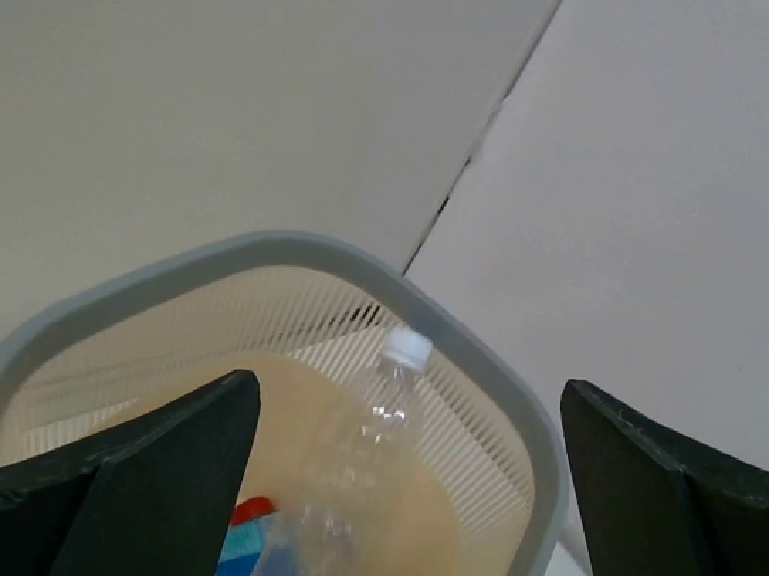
If y counts upward from the bottom of the image, does max(y of the small white cap located at (406, 346), y of the bottle located at (362, 450)) equal the y of the small white cap located at (406, 346)? Answer: yes
Which gripper side, left or right, should face away from the bottle located at (362, 450) for a sideways push, as the camera sees it? Answer: right
